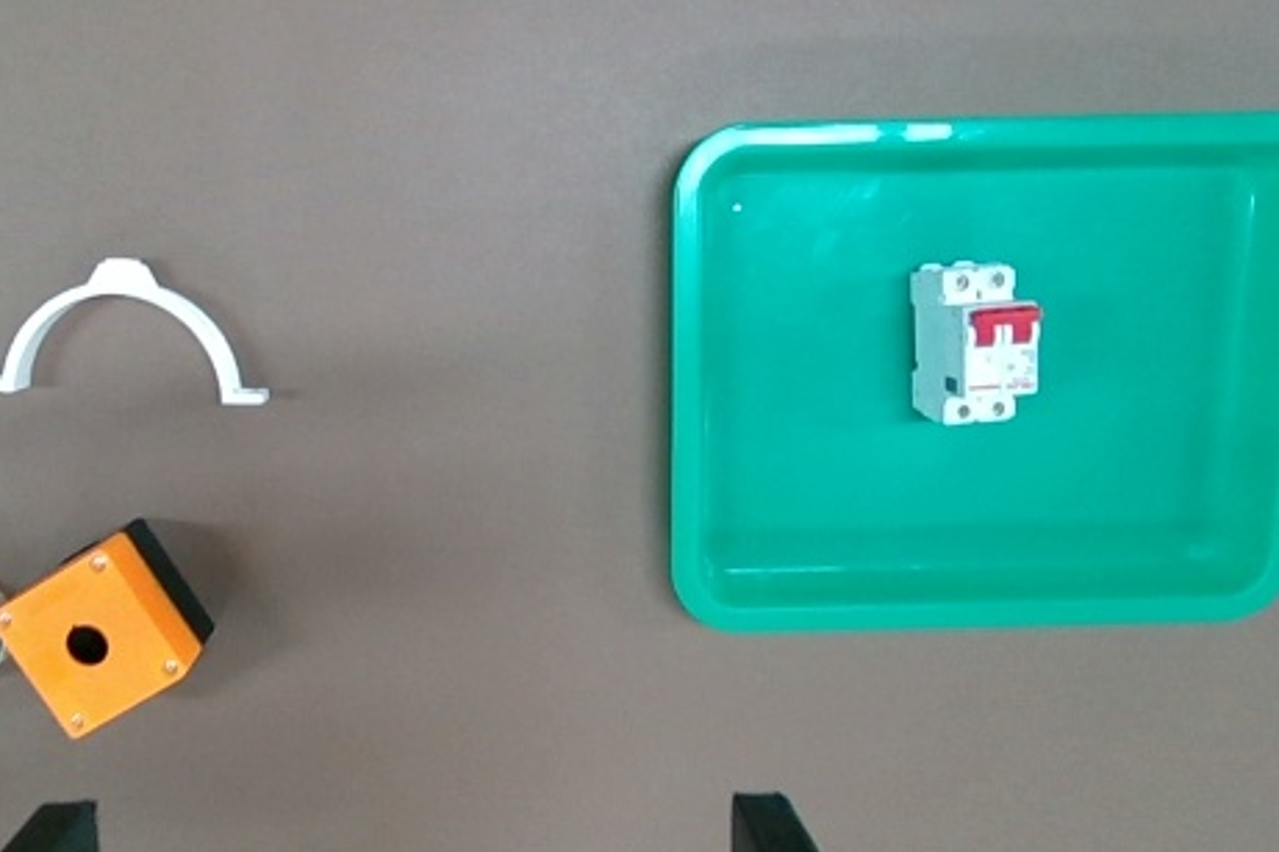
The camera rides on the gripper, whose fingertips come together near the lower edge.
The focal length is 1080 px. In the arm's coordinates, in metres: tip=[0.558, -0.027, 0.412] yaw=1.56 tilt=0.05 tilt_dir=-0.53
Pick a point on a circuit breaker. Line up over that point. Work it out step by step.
Circuit breaker: at (975, 331)
Where the gripper would land: (479, 411)
Gap right in the picture ~ 0.234 m
Gap up in the picture ~ 0.047 m
Picture right, in the arm's axes = (cos(yaw), sin(yaw)) = (cos(1.56), sin(1.56)) = (0.011, 1.000)
Picture up, in the arm's axes = (-sin(yaw), cos(yaw)) = (-1.000, 0.011)
Move = gap right * picture right + gap up * picture up = 0.234 * (0.011, 1.000) + 0.047 * (-1.000, 0.011) = (-0.044, 0.235) m
New position = tip + move = (0.558, -0.027) + (-0.044, 0.235) = (0.514, 0.208) m
Distance to move = sqrt((-0.044)**2 + 0.235**2) = 0.239 m
Lined up to begin with (within 0.02 m)? 0.239 >= 0.02, so no
